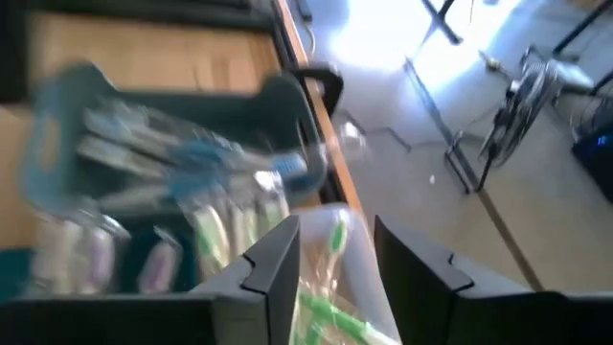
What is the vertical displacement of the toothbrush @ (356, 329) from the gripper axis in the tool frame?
down by 115mm
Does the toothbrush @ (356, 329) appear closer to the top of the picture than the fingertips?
no
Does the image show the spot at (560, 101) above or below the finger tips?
above
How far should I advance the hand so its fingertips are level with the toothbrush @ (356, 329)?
62mm
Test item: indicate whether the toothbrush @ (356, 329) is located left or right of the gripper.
right
